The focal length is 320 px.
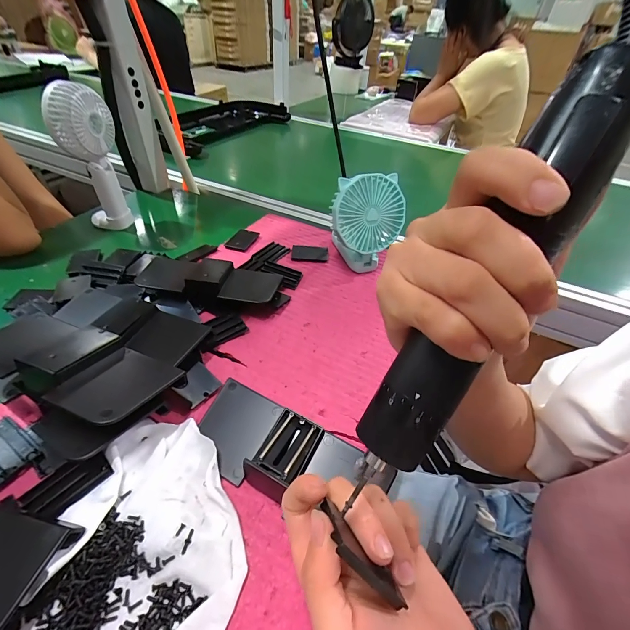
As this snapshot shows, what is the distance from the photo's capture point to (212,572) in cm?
20.8

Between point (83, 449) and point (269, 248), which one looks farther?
point (269, 248)

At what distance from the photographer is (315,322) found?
0.388 m

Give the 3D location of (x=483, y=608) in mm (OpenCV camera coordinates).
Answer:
(160, 279, 303)

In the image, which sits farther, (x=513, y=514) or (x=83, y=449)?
(x=513, y=514)

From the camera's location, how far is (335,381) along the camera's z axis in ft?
1.082

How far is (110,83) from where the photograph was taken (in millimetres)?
512

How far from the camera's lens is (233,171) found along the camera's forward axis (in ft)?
4.001

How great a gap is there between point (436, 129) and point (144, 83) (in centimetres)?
89.6

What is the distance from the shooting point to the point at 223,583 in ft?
0.673

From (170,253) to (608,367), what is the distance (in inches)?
20.40

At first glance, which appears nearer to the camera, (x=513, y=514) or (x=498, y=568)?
(x=498, y=568)

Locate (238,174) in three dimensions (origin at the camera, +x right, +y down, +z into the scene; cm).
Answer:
(-29.3, -53.9, 122.5)

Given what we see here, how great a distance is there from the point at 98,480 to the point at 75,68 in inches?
72.66

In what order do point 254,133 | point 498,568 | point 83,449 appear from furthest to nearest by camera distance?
point 254,133 → point 498,568 → point 83,449

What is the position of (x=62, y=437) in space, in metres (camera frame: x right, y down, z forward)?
(-0.187, 0.091, 0.237)

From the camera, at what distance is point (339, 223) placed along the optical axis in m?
0.407

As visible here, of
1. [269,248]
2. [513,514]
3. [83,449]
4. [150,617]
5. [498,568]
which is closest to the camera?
[150,617]

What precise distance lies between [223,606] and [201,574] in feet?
0.075

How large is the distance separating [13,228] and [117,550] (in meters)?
0.450

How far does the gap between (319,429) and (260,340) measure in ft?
0.443

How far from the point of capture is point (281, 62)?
3.634 feet

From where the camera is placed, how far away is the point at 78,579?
0.197 m
